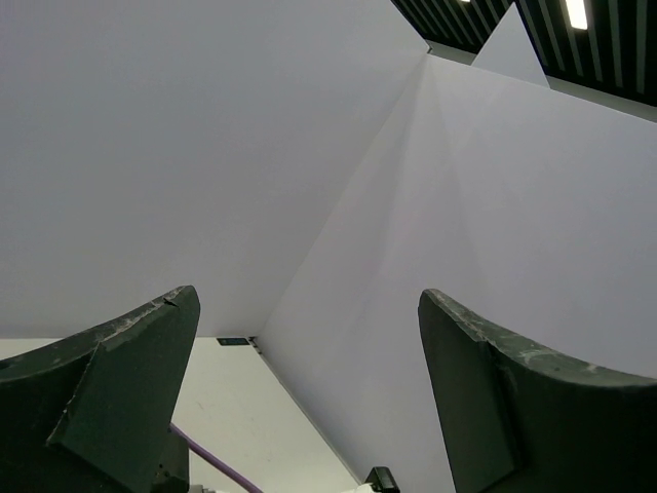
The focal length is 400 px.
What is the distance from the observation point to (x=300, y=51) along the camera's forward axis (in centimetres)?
82.5

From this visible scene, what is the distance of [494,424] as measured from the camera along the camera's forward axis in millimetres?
83

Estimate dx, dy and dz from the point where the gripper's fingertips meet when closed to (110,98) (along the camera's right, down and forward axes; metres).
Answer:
(-0.344, -0.269, 0.513)

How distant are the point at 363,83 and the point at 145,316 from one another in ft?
3.189

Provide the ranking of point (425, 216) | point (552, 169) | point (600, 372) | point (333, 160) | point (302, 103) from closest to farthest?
point (600, 372)
point (552, 169)
point (302, 103)
point (425, 216)
point (333, 160)

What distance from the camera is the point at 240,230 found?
3.260ft

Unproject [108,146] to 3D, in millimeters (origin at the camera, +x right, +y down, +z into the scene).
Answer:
(-373, -183, 702)

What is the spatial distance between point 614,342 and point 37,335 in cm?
110.2

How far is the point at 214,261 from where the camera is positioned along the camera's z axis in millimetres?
995

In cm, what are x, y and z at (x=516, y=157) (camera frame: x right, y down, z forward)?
(41.6, -19.7, 84.9)

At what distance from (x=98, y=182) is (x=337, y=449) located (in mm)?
832

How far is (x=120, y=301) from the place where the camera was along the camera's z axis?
0.894 metres

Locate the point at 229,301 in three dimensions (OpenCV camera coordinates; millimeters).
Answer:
(-250, 139, 1105)

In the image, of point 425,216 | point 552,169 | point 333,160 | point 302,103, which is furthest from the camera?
point 333,160

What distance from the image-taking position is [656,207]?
2.267 ft

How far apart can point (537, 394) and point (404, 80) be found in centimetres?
110.5

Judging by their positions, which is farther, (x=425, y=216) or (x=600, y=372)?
(x=425, y=216)

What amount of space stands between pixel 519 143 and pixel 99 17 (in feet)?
2.637

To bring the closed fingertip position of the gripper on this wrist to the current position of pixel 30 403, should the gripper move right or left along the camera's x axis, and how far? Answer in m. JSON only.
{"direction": "left", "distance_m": 0.043}

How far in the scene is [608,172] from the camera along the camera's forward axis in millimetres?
742

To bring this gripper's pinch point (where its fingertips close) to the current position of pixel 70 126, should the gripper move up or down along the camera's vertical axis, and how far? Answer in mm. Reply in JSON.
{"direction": "up", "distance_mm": 219}

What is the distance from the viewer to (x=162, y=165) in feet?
2.565

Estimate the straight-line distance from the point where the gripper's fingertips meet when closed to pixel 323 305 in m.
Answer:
0.988

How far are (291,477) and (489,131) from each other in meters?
0.861

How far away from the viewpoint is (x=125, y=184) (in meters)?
0.759

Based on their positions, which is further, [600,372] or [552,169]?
[552,169]

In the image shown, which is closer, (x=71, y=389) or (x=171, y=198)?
(x=71, y=389)
